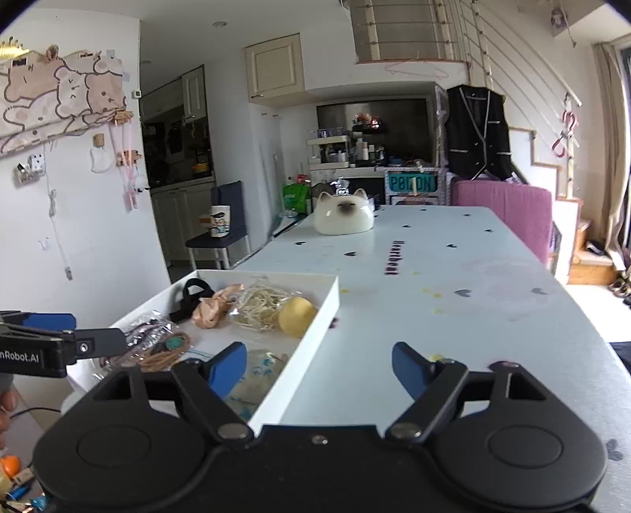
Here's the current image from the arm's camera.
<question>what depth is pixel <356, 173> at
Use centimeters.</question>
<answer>Around 210.7 centimeters.</answer>
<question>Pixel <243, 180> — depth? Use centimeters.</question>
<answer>229.2 centimeters.</answer>
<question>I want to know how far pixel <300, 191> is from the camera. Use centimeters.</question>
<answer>Estimated at 248.8 centimeters.</answer>
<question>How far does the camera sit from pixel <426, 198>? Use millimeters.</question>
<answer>1945 millimeters.</answer>
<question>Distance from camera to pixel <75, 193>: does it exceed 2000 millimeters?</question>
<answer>No</answer>
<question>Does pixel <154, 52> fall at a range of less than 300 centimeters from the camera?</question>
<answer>Yes</answer>
